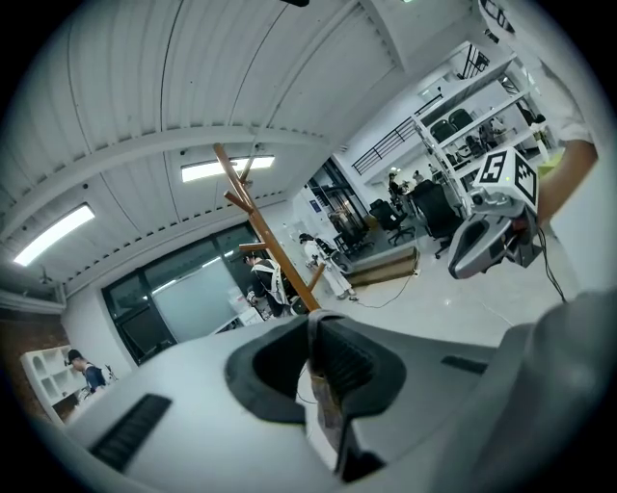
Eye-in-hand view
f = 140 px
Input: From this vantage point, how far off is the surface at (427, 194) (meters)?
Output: 1.79
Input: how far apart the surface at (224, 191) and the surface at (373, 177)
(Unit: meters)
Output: 7.64
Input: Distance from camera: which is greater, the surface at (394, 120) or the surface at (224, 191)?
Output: surface at (394, 120)
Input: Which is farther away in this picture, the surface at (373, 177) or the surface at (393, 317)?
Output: surface at (373, 177)
